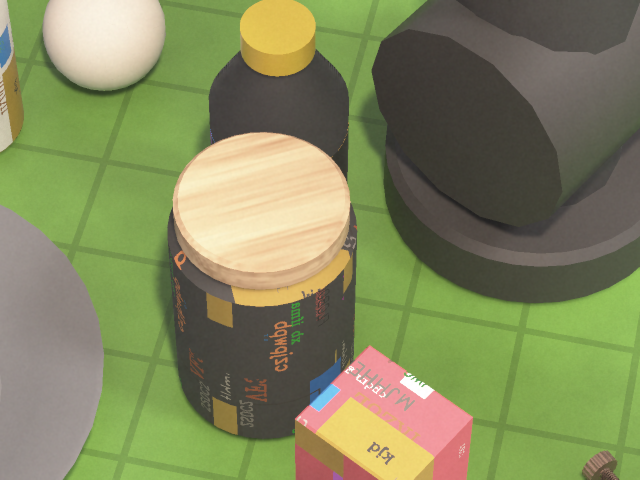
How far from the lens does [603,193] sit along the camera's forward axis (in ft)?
3.309

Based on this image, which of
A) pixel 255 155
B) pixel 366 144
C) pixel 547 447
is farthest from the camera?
pixel 366 144

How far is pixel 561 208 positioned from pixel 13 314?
0.241 metres

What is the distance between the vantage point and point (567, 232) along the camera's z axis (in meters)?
0.996

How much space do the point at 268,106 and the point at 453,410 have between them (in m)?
0.221

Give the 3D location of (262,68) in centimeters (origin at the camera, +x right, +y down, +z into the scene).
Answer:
(-2.3, -6.8, 91.7)

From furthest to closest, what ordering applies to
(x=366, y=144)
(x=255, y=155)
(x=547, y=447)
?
(x=366, y=144), (x=547, y=447), (x=255, y=155)

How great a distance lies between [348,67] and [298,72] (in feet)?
0.576

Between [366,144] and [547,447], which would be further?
[366,144]

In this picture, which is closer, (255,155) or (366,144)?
(255,155)

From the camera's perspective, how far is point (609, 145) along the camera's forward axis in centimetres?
95.0

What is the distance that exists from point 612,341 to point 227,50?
0.782 feet

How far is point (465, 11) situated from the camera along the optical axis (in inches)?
36.68

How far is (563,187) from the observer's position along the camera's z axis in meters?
0.934

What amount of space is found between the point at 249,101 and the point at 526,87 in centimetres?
11.1

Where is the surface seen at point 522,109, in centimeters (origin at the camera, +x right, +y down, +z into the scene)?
(8.0, -5.2, 91.8)

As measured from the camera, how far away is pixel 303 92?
0.928m

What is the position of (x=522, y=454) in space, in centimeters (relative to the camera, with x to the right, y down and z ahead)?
(8.5, 9.0, 97.0)

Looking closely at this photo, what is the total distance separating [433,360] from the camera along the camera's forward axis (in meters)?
0.998

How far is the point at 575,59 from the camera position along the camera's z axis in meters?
0.925

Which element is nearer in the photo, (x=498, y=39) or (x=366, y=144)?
(x=498, y=39)

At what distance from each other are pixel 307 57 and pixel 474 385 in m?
0.168

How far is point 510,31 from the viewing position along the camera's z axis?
920 mm
